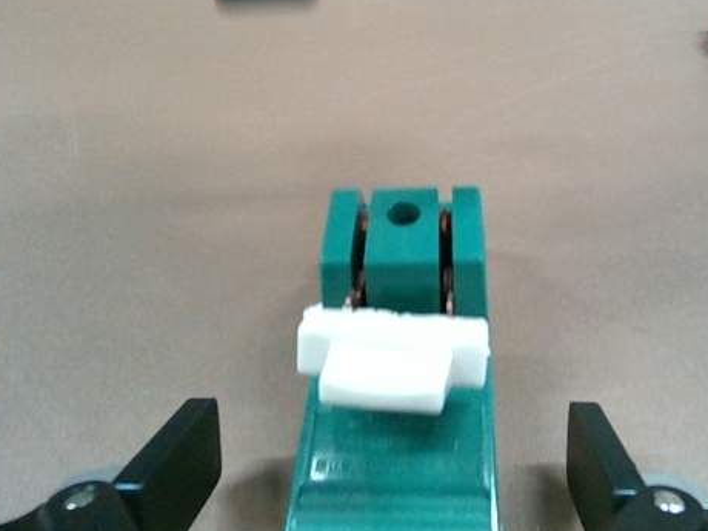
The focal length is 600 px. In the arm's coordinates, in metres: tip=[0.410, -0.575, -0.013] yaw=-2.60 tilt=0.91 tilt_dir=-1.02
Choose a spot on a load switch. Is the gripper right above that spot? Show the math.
Load switch: at (397, 497)
Where the gripper would land: (393, 435)
Error right in the image ≈ 0.004 m
Error up in the image ≈ -0.030 m
Image right, in the arm's axes = (cos(yaw), sin(yaw)) = (cos(-2.60), sin(-2.60)) = (-0.857, -0.516)
Image up, in the arm's axes = (-sin(yaw), cos(yaw)) = (0.516, -0.857)
Move = error right × image right + error up × image up = 0.004 × (-0.857, -0.516) + (-0.030) × (0.516, -0.857) = (-0.019, 0.024) m
New position = tip + move = (0.410, -0.575) + (-0.019, 0.024) = (0.391, -0.551) m
Length of the move = √((-0.019)² + 0.024²) = 0.031 m
Lined up (within 0.02 m)? 0.031 ≥ 0.02, so no
